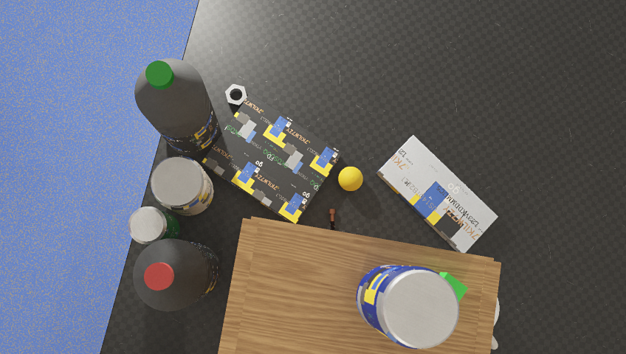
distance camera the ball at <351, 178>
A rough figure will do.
0.97m
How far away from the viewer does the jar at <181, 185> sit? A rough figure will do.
0.86m
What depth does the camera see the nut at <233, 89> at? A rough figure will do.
1.01m
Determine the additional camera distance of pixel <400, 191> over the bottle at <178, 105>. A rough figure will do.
0.25m
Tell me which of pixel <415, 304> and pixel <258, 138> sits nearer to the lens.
pixel <415, 304>
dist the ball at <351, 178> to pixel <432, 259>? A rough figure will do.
0.31m
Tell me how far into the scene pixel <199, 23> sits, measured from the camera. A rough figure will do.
1.03m
